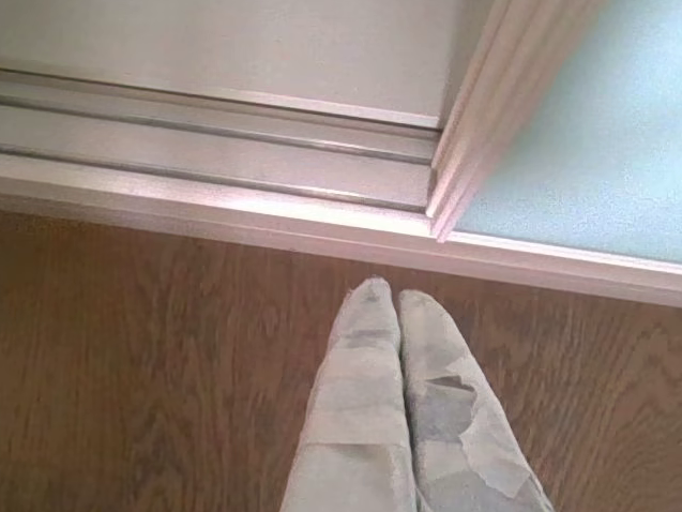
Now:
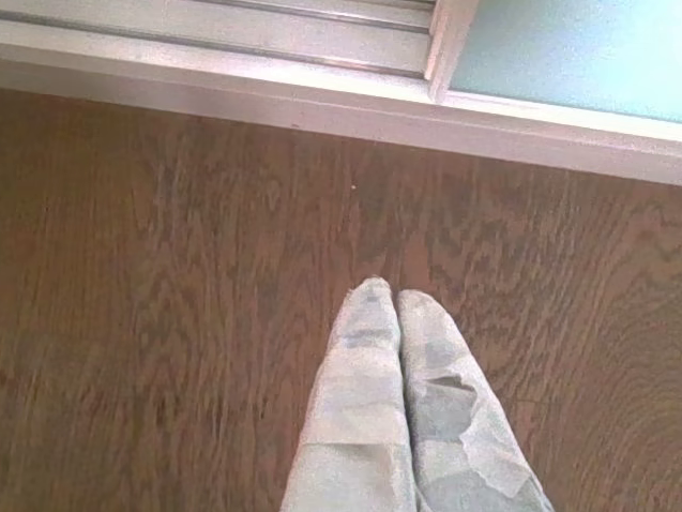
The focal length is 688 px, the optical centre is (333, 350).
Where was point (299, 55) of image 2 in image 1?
[297, 188]
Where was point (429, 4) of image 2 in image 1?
[433, 133]
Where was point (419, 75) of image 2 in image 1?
[420, 210]
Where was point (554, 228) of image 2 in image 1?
[558, 354]
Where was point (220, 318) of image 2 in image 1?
[216, 450]
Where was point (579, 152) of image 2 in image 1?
[585, 279]
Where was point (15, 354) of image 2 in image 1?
[6, 487]
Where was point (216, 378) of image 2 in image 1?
out of view
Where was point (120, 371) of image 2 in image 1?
[114, 505]
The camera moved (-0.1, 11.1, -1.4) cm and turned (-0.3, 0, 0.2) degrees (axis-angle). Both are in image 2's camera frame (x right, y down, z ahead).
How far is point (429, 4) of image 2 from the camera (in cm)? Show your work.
Same point in image 1: (433, 133)
Lens distortion: small
Without the rotation = (433, 133) rotated by (0.3, 0, -0.2) degrees = (432, 129)
Parallax in y = 129 - 4 = 125 px
Pixels from centre = 129 - 350 = -221 px
Depth = (focal length * move down - pixels from centre * move ahead) / parallax = (688 * 11.1 - (-221) * (-1.4)) / 125 = (7636.8 - 309.4) / 125 = 7327.4 / 125 = 58.6 cm
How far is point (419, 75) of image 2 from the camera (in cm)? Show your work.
Same point in image 1: (420, 210)
Lens distortion: small
Without the rotation = (420, 210) rotated by (0.3, 0, -0.2) degrees = (420, 206)
Parallax in y = 206 - 75 = 131 px
Pixels from centre = 206 - 350 = -144 px
Depth = (focal length * move down - pixels from centre * move ahead) / parallax = (688 * 11.1 - (-144) * (-1.4)) / 131 = (7636.8 - 201.6) / 131 = 7435.2 / 131 = 56.8 cm
